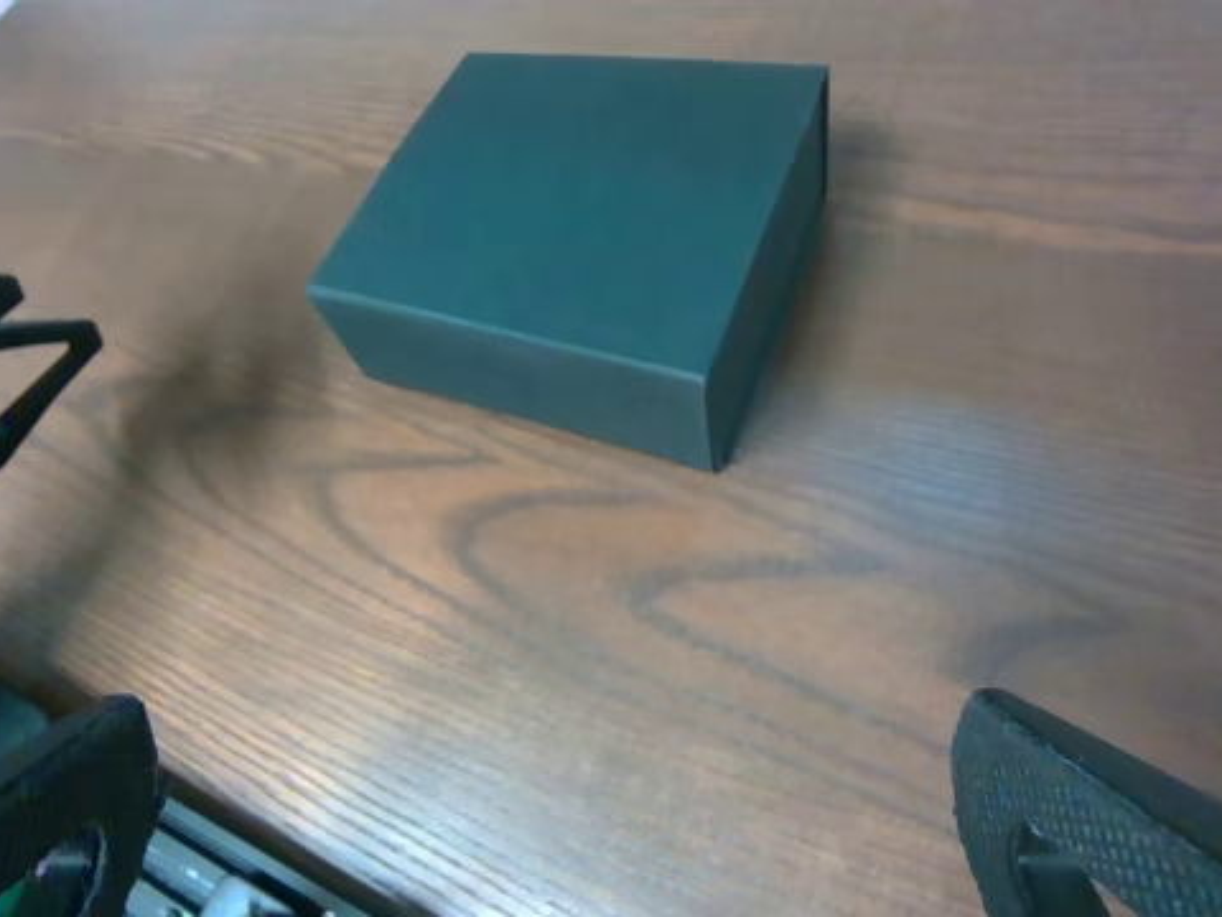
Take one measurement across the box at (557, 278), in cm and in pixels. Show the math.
Actual size ≈ 18.7 cm
Opposite edges: (520, 415), (618, 59)
Apparent size = sqrt((618 - 520)^2 + (415 - 59)^2) = 369 px
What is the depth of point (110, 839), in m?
0.085
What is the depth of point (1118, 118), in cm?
41.8
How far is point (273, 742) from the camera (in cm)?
39.0
